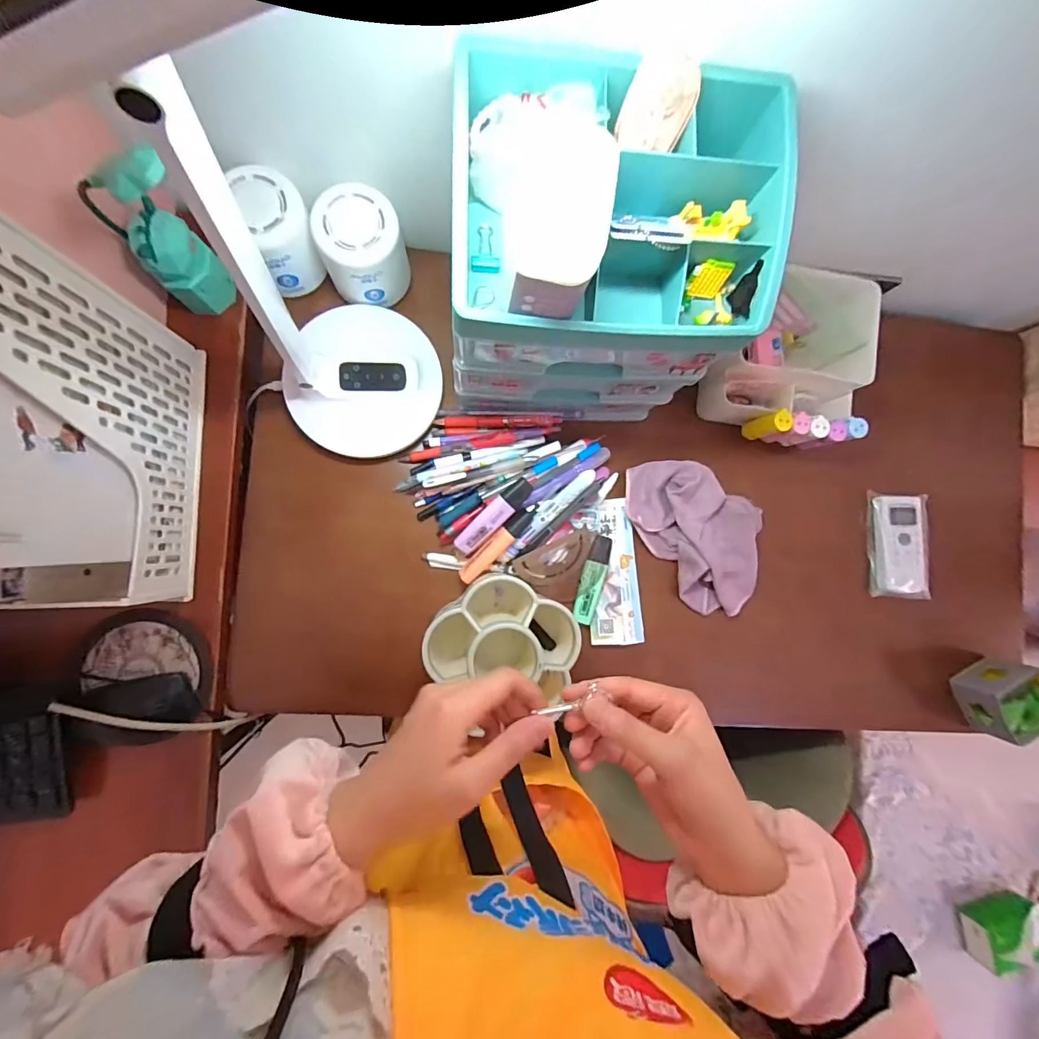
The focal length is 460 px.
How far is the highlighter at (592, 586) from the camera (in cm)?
53.4
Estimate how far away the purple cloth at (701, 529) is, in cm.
54.4
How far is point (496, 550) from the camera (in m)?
0.50
